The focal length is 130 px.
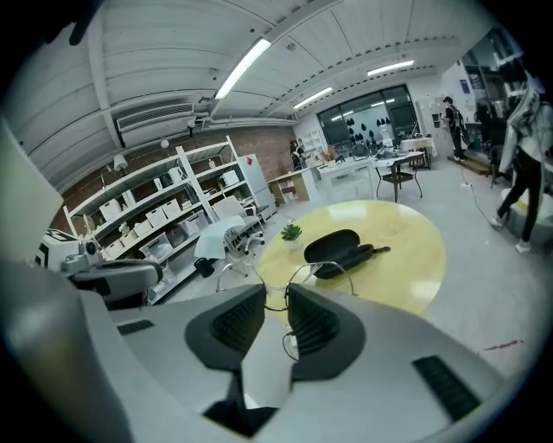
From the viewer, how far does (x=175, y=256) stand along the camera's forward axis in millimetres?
2064

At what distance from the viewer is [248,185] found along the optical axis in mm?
2577

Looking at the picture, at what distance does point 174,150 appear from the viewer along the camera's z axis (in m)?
2.074

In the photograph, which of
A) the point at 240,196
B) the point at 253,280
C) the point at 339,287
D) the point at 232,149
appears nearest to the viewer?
the point at 339,287

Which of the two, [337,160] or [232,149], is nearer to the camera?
[337,160]

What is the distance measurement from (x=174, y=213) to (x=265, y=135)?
3.608 metres

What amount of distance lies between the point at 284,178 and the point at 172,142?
2.750 meters

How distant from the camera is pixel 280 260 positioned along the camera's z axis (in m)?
0.433

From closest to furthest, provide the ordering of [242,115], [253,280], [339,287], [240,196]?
[339,287] → [253,280] → [240,196] → [242,115]

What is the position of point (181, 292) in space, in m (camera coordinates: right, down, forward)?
(-1.494, 1.139, 1.648)

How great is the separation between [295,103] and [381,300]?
16.739 feet

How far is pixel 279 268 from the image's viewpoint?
0.401 meters

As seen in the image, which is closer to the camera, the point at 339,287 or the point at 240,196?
the point at 339,287

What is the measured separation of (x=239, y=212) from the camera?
2.243 meters

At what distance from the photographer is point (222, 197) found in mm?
2524

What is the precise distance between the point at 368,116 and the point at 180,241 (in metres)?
5.997

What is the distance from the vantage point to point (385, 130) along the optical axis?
2769 millimetres

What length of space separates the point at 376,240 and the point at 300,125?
18.773 ft

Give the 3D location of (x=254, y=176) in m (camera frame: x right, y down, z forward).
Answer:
(-0.474, -0.932, 2.730)

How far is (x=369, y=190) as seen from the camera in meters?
2.188

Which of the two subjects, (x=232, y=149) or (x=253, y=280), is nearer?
(x=253, y=280)

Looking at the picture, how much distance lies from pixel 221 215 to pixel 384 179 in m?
2.705

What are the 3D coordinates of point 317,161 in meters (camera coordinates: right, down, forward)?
(1.585, -2.260, 4.669)
